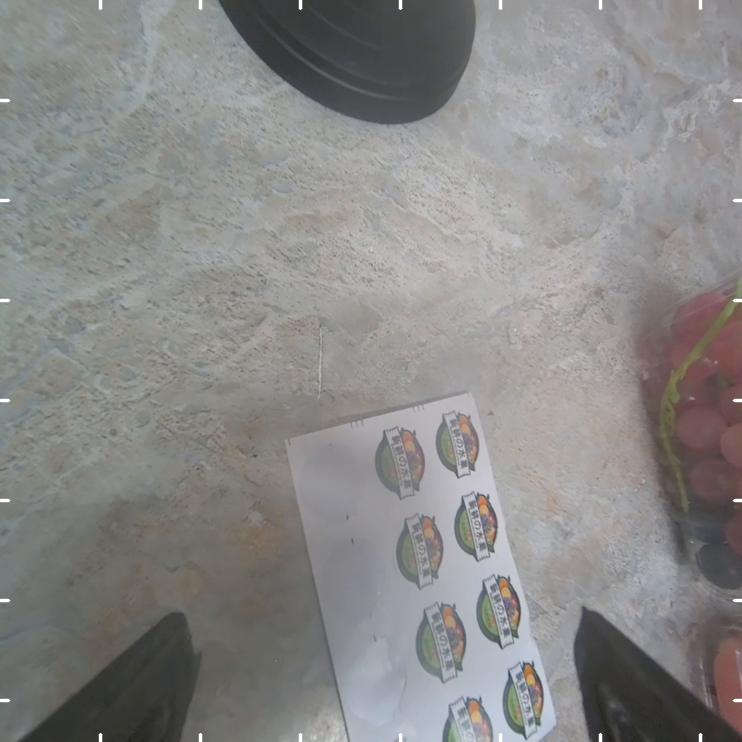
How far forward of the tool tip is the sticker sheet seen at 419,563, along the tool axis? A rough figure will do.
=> 4 cm
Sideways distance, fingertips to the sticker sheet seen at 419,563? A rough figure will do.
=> Right 1 cm
